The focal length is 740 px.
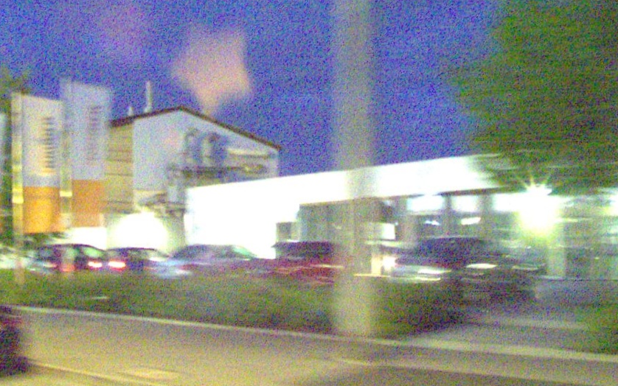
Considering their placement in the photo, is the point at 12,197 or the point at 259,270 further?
the point at 12,197

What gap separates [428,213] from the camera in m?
29.2

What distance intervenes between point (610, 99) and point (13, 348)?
34.5ft

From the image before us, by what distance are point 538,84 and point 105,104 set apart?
39.3ft

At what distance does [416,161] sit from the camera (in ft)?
92.9

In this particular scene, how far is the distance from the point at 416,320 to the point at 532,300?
4864 millimetres

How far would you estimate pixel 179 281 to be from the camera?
16863 millimetres

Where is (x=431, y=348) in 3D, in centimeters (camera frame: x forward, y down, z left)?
(1150, 234, -185)

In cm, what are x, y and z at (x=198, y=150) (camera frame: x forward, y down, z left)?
(5825, -327, 890)

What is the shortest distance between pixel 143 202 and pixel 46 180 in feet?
107

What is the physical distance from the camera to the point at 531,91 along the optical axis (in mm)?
15246

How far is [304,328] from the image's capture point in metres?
13.5

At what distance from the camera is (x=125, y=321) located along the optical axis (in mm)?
16014

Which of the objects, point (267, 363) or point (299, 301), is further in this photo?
point (299, 301)

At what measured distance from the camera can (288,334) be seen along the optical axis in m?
13.2

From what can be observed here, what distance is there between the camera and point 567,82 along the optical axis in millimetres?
14034

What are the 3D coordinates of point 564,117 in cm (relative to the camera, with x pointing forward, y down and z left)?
(1358, -125, -437)

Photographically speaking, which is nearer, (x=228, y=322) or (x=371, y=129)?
(x=371, y=129)

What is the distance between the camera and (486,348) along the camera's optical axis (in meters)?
11.0

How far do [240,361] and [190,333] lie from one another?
365 cm

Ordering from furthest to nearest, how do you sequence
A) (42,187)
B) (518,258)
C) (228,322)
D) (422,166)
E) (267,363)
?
(422,166)
(42,187)
(518,258)
(228,322)
(267,363)

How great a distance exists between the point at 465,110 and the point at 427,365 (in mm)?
7139

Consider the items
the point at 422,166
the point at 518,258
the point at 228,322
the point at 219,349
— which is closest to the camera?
the point at 219,349
